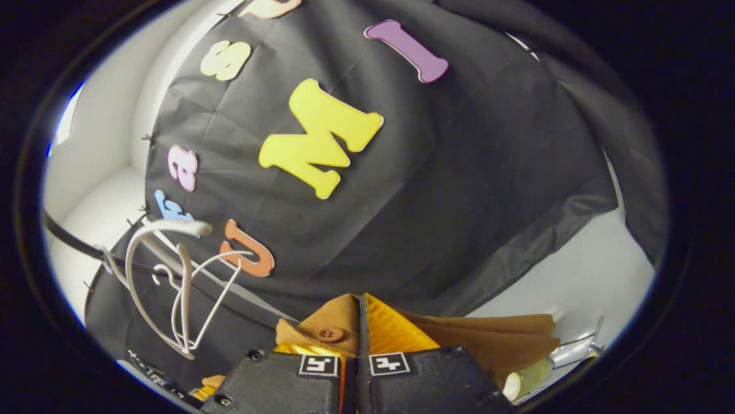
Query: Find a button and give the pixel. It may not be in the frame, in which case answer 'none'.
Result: (329, 334)
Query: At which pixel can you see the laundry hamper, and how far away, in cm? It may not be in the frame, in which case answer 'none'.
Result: none
